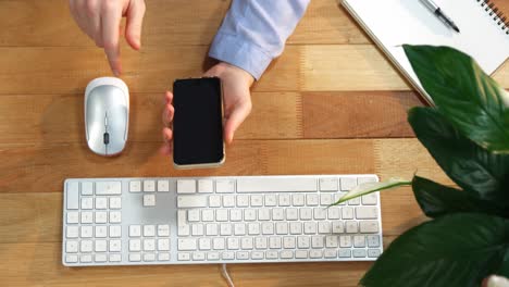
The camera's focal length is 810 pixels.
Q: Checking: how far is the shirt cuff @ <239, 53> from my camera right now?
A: approx. 115.1 centimetres
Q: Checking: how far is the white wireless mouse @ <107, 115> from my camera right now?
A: approx. 112.0 centimetres
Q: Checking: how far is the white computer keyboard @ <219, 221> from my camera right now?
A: approx. 110.5 centimetres
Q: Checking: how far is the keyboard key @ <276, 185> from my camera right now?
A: approx. 111.8 centimetres
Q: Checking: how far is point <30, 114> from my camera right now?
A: approx. 113.5 centimetres
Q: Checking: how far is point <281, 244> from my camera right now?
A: approx. 110.5 centimetres
